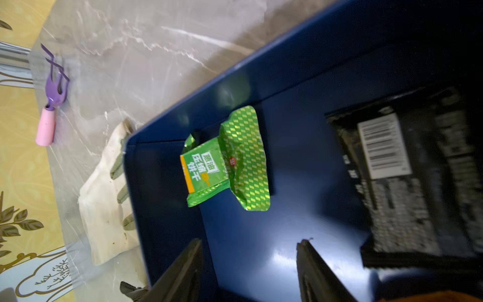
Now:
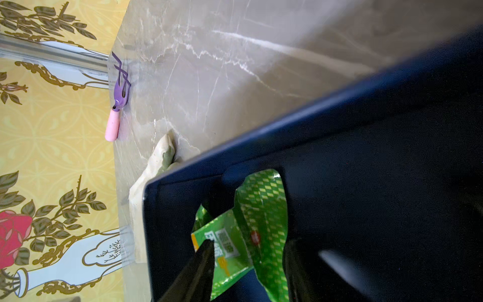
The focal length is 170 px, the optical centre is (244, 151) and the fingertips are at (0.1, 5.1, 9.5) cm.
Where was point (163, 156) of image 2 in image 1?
[120, 142]
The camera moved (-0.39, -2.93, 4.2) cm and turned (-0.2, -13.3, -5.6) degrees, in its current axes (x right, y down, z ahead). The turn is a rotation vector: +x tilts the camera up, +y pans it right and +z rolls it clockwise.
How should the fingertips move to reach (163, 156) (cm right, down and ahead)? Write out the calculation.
Same point in image 1: (120, 142)
Lens distortion: small
Without the rotation = (120, 142) rotated by (0.2, 13.3, 5.6) degrees = (174, 134)
Disparity in y = 134 − 156 = -22 px
Pixels from centre = 134 − 151 = -17 px
Depth = (focal length × move down − pixels from centre × move ahead) ÷ disparity = (170 × (-2.93) − (-17) × 4.2) ÷ (-22) = (-498.1 − (-71.4)) ÷ (-22) = -426.7 ÷ (-22) = 19.4 cm
Right of the camera = (x − centre x) × depth ÷ focal length = (163 − 244) × 19.4 ÷ 170 = -9.2 cm
Down from the camera = (y − centre y) × depth ÷ focal length = (156 − 151) × 19.4 ÷ 170 = 0.6 cm
Offset = (right, down, depth) − fingertips = (-9.2, 0.6, 19.4) − (0.1, 5.1, 9.5) = (-9.3, -4.5, 9.9) cm
Between the fingers? no
